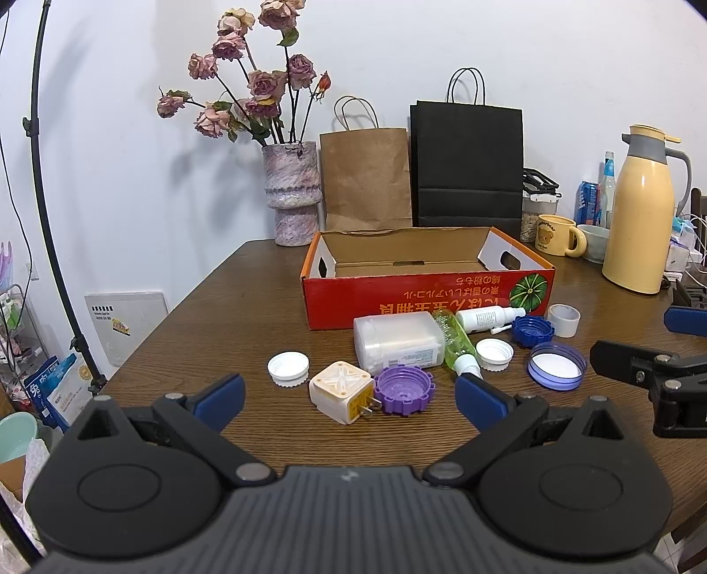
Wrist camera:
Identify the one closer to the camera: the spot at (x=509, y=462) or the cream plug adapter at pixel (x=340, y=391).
the spot at (x=509, y=462)
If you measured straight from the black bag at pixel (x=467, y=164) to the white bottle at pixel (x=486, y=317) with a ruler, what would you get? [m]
0.441 m
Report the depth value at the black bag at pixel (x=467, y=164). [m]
0.662 m
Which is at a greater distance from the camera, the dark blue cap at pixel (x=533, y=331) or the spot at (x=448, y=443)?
the dark blue cap at pixel (x=533, y=331)
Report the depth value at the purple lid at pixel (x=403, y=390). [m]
0.281 m
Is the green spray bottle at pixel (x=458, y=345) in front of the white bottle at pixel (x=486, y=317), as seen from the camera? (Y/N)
Y
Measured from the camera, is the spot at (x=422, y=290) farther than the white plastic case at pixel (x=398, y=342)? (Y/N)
Y
